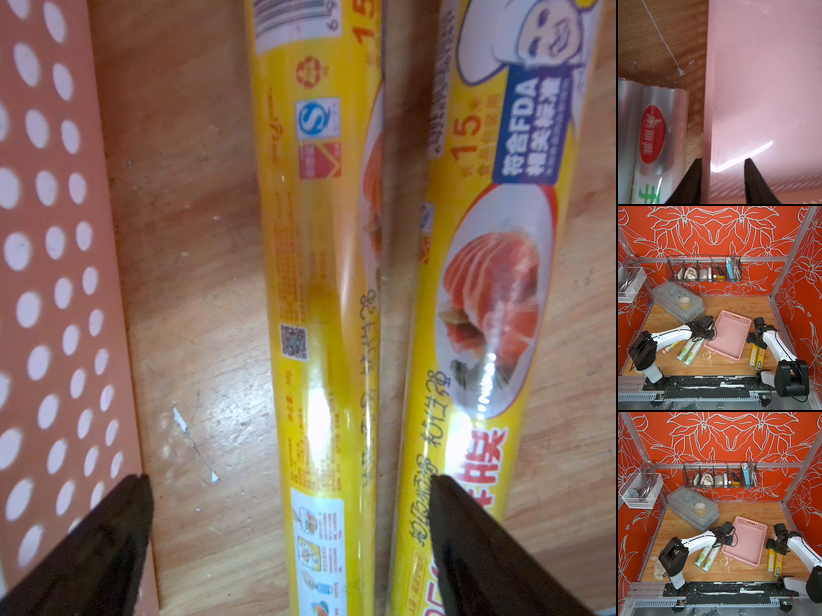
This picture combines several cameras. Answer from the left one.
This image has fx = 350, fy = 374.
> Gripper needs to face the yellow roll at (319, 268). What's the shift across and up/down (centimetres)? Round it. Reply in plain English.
Centering the claw on the yellow roll at (319, 268) means moving it 1 cm right and 5 cm up.
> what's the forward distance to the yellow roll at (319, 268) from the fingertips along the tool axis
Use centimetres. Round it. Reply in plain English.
The forward distance from the fingertips along the gripper's axis to the yellow roll at (319, 268) is 3 cm.
